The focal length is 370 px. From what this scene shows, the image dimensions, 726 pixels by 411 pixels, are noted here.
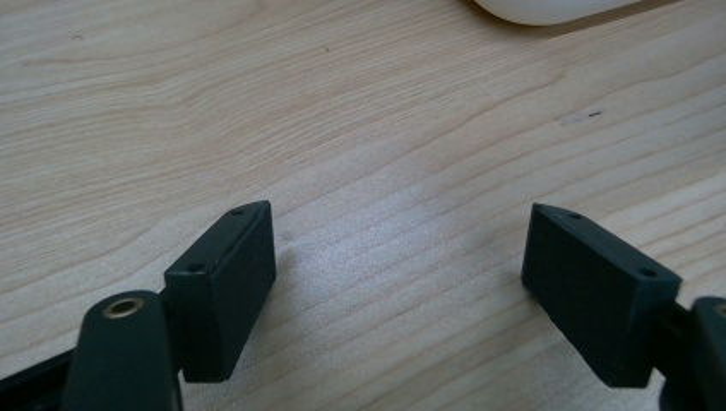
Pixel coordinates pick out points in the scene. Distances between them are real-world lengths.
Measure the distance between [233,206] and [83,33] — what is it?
0.112 metres

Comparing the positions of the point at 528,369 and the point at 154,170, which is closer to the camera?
the point at 528,369

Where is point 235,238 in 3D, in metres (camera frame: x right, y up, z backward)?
(-0.026, -0.007, -0.076)

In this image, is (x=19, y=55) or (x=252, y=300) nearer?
(x=252, y=300)

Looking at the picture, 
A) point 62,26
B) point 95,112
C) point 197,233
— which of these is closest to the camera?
point 197,233

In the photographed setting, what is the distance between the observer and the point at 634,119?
0.134 m

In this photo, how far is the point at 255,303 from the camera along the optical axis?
8.4 centimetres

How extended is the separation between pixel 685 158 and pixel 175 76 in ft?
0.613

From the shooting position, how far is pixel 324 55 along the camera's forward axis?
5.89 inches

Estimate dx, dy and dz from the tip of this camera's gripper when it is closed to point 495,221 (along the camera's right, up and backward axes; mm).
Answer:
(31, 3, -1)

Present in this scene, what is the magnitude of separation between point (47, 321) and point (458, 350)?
11.0 cm

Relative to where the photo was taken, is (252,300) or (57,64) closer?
(252,300)

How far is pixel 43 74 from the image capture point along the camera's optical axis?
0.469ft

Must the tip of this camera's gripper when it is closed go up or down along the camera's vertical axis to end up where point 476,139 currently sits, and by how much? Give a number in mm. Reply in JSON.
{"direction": "up", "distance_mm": 31}

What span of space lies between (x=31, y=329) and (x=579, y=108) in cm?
18.6

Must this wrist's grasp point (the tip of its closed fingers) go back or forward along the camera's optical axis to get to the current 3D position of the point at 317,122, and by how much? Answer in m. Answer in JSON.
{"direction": "forward", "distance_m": 0.020}

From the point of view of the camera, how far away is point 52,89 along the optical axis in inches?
5.49

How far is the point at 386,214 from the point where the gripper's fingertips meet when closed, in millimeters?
6

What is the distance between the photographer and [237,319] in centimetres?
7.4

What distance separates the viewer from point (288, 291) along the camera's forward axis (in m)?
0.104

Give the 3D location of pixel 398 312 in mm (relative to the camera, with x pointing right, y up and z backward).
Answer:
(10, -29, -102)

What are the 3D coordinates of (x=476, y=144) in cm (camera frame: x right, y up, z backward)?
(3.9, 2.1, -12.9)

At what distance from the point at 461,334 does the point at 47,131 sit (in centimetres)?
15.4

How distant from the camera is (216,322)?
0.220ft

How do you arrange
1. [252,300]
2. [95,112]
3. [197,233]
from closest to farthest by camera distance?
[252,300] < [197,233] < [95,112]

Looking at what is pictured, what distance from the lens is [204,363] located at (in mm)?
69
